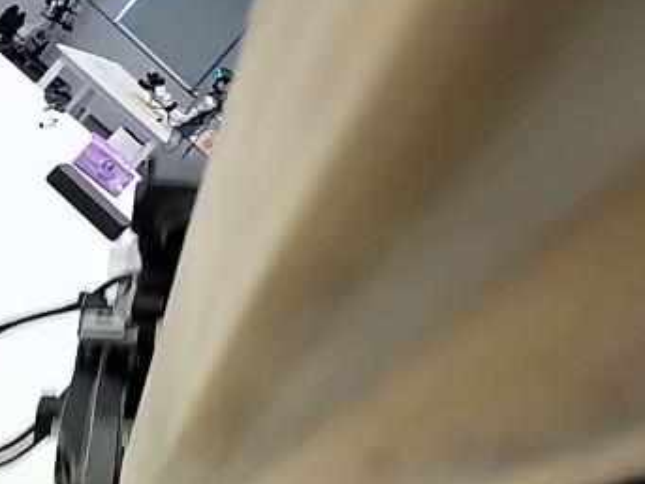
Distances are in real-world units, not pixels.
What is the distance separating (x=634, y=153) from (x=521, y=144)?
1.1 centimetres

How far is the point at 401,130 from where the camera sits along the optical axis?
2.93 inches

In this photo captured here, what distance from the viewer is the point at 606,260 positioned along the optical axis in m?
0.071

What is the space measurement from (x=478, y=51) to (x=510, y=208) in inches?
0.74

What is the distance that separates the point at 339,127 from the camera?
3.00 inches

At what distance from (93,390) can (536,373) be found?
0.484ft

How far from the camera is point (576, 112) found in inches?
2.73

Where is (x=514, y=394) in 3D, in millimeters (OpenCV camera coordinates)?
(23, 18, 78)

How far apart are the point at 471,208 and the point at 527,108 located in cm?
1.3

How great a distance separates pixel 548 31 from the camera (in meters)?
0.068

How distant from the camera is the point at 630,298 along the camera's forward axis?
0.071 meters

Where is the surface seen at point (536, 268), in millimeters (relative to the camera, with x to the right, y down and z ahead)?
(24, 3, 73)

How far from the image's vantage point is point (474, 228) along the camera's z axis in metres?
0.076

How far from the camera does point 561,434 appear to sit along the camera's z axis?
77 millimetres

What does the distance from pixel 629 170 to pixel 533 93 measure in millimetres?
13

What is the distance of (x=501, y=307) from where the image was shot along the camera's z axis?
75mm

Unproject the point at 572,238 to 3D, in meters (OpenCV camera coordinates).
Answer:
(0.027, -0.001, 0.071)
